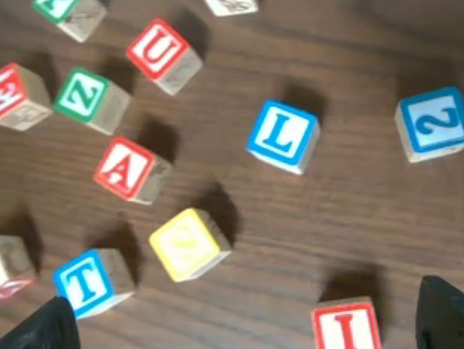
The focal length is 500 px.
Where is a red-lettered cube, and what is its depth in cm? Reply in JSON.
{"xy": [344, 319], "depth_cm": 24.1}
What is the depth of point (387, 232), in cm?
27.3
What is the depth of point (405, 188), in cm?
27.5
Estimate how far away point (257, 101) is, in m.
0.306
